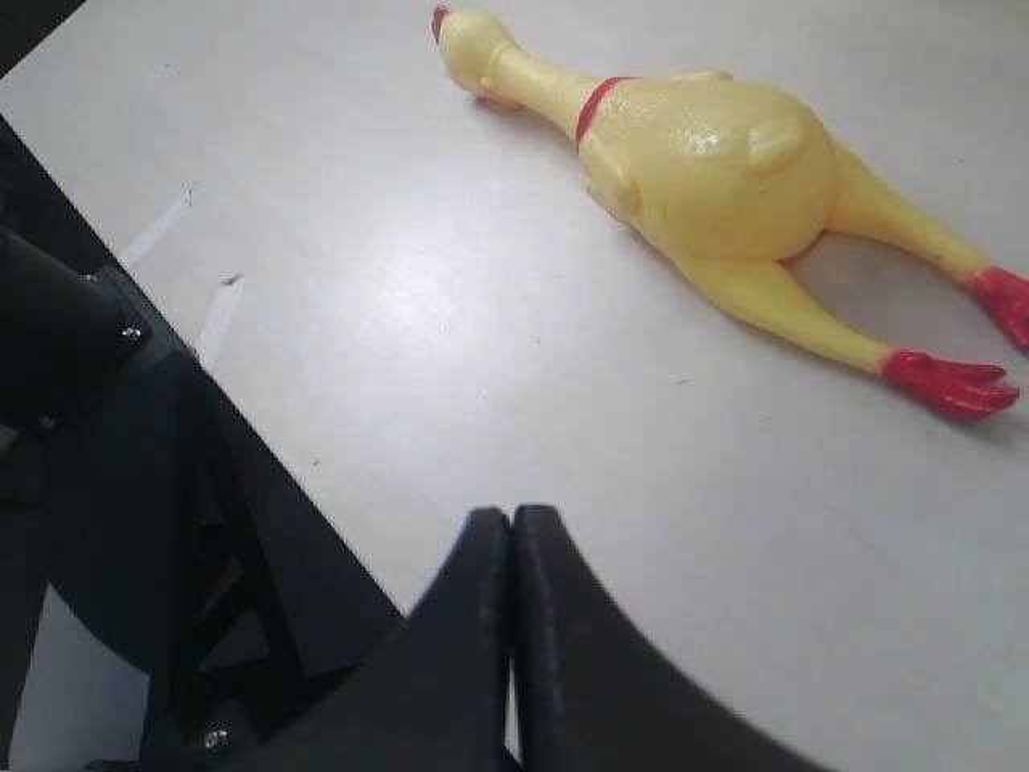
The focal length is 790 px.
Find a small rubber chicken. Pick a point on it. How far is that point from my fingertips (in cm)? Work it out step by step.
Where the fingertips would meet: pixel (508, 562), depth ≈ 12.0 cm
Small rubber chicken: pixel (716, 164), depth ≈ 33.2 cm
Ahead = object depth - fingertip depth = 33.2 - 12.0 = 21.2 cm
Right of the fingertips ≈ 8.6 cm
Down from the fingertips ≈ -11.0 cm
Distance = sqrt(ahead^2 + right^2 + down^2) = sqrt(21.2^2 + 8.6^2 + (-11.0)^2) = 25.4 cm
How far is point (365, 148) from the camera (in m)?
0.538
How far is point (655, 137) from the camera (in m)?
0.356
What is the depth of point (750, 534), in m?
0.325
